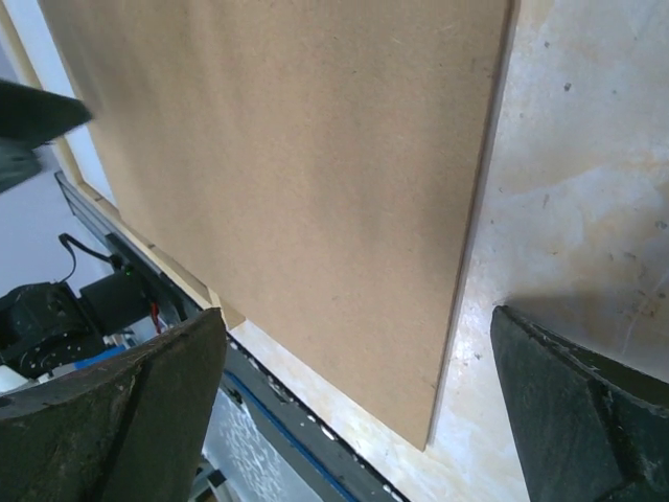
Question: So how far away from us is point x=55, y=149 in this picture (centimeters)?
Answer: about 60.6 centimetres

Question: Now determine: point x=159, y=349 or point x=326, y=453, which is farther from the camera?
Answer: point x=326, y=453

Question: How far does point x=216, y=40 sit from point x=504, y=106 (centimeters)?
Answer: about 14.0 centimetres

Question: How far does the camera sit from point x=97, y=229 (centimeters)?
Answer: about 66.9 centimetres

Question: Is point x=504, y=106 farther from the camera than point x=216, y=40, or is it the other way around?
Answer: point x=216, y=40

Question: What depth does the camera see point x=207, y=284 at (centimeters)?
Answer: about 37.4 centimetres

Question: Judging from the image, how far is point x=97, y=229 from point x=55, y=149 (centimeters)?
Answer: about 12.0 centimetres

